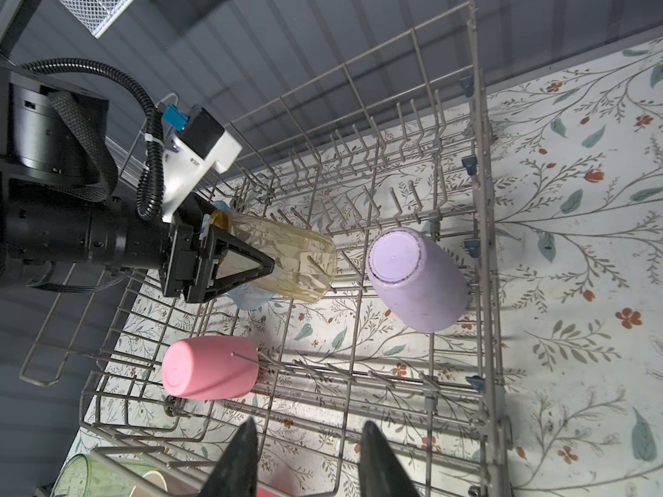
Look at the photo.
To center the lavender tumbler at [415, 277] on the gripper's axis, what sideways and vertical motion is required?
Right: 8.0 cm; down: 2.5 cm
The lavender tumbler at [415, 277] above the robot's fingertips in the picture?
Yes
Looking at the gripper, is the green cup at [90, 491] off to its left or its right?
Left
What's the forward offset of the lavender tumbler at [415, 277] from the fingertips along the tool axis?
14.5 cm
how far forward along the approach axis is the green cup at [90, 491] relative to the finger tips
14.4 cm
